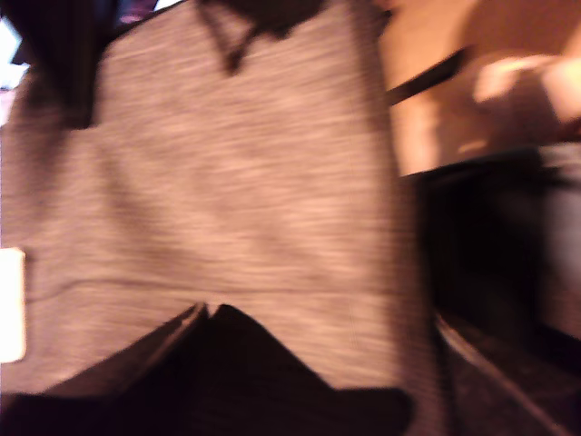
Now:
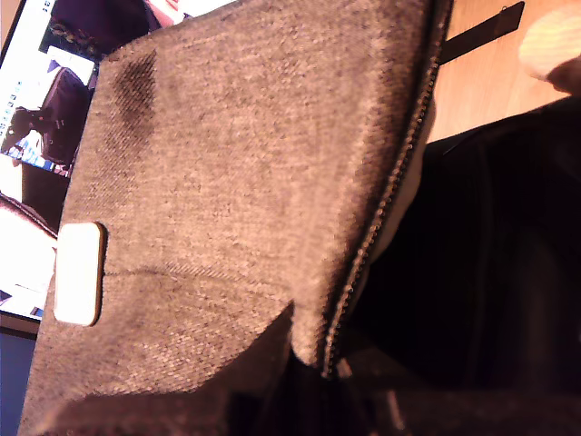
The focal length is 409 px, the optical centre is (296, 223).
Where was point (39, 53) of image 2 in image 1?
out of view
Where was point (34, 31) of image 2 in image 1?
out of view
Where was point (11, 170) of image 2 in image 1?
out of view
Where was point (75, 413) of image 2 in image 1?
on the gripper
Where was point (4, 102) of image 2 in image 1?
out of view
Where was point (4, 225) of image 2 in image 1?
out of view
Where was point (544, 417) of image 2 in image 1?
on the gripper
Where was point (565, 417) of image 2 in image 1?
on the gripper
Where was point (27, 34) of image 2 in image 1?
out of view
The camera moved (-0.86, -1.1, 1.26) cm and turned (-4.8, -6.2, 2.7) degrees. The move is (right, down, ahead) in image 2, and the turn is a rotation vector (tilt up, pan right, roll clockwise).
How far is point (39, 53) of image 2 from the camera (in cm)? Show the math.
Same point in image 1: out of view, so can't triangulate
Estimated depth ~ 48.3 cm
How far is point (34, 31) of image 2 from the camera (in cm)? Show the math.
Same point in image 1: out of view, so can't triangulate
Estimated depth ~ 47.8 cm
